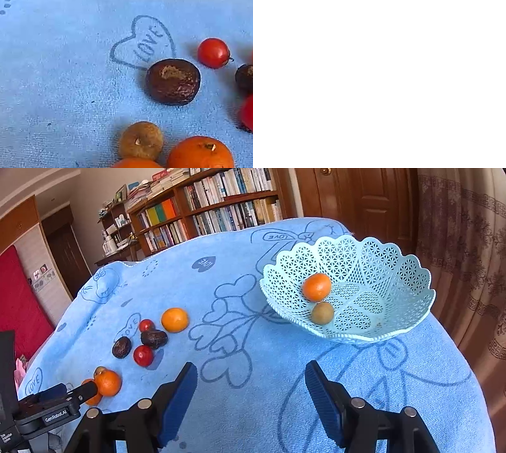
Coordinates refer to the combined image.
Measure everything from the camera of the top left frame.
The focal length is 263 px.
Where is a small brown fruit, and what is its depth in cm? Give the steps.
Position in the image: (141, 140)
Edge pixels: (119, 139), (163, 142)
Size in the image = sqrt((163 - 119)**2 + (142 - 139)**2) = 44 px
True size ~ 2.5 cm
Distance from the camera = focal length * true size / size in the image = 263 * 2.5 / 44 = 14.9 cm
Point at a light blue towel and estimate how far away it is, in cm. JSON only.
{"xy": [44, 65], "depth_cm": 21.2}
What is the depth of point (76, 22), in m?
0.251
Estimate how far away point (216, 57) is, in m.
0.208
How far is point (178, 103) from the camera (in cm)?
18.1
